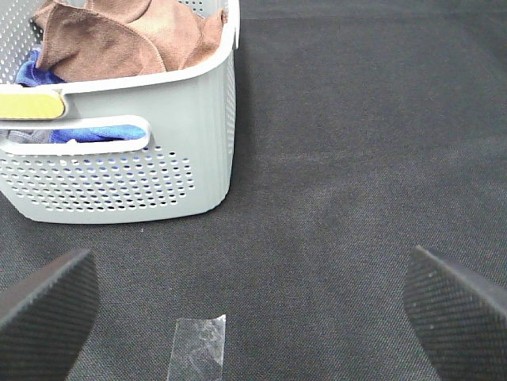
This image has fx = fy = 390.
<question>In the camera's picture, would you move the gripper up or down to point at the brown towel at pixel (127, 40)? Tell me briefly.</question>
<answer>In the picture, up.</answer>
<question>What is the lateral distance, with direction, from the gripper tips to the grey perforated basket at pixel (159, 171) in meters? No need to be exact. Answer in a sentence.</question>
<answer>I'd say 0.08 m to the left.</answer>
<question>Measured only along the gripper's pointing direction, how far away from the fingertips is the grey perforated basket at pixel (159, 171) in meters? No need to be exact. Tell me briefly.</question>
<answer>Approximately 0.23 m.</answer>
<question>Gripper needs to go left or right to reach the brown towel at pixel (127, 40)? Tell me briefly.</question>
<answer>Hmm, left.</answer>
